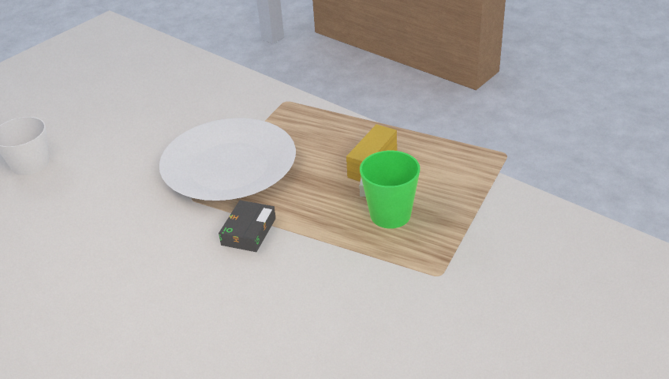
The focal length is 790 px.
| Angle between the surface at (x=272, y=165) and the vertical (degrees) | 69 |
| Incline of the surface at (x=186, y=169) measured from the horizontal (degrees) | 20 |
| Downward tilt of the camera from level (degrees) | 39 |
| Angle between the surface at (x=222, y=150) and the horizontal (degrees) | 0 |
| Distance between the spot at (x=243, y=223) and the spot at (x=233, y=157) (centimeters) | 18.4 |
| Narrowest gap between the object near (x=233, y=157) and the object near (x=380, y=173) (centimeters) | 13.7 |
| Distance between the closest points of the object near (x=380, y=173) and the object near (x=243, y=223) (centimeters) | 13.0 |
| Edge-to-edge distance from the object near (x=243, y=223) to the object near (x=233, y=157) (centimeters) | 0.8 |
